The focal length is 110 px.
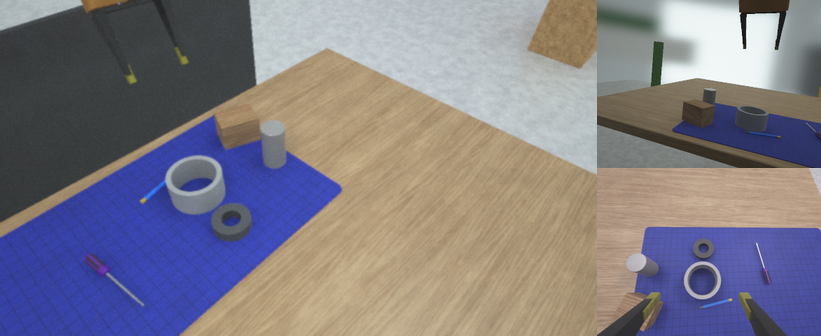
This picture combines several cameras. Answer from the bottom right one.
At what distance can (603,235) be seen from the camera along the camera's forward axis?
0.358 m

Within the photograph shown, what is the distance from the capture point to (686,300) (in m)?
0.311

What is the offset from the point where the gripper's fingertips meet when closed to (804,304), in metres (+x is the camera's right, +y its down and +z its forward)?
(0.287, 0.112, 0.223)

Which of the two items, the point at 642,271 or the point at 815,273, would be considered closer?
the point at 642,271

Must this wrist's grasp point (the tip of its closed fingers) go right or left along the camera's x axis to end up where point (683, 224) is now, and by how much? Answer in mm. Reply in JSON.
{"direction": "left", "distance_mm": 80}

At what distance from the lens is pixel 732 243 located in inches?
14.89

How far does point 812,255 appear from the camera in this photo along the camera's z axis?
1.264 feet

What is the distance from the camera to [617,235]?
1.184ft

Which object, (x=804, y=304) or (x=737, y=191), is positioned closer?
(x=804, y=304)

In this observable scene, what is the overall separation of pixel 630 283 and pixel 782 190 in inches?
25.99

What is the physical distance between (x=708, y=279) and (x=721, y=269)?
0.049 meters

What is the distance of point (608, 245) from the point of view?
0.348 metres

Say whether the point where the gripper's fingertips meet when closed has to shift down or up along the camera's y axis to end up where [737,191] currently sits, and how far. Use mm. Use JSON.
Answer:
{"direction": "up", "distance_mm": 286}

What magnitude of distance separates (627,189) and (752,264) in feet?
1.728

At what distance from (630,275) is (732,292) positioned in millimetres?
297

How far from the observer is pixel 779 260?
371 mm

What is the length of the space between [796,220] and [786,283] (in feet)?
0.829

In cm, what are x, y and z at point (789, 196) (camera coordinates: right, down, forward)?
(33.6, -23.1, 47.2)

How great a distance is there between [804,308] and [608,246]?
61.1cm

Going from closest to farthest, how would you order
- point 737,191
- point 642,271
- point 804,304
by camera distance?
point 642,271, point 804,304, point 737,191

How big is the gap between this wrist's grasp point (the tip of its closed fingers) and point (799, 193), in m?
0.618

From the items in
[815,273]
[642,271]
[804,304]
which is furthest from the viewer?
[815,273]

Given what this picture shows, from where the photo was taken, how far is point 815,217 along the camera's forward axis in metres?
0.445

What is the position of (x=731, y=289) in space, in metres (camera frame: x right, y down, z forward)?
(0.067, 0.110, 0.329)

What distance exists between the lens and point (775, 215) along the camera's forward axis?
43.4 cm

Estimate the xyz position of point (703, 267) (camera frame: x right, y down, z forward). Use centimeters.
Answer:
(-1.5, 4.6, 33.3)

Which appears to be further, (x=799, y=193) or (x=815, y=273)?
(x=799, y=193)
